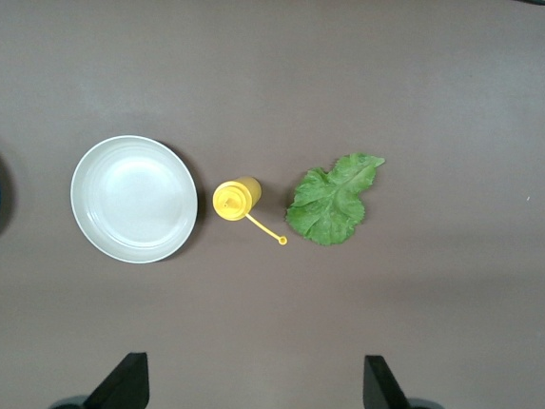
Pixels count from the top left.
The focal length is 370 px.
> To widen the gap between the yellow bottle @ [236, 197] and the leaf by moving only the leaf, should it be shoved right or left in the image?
right
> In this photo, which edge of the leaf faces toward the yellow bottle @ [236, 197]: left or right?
left
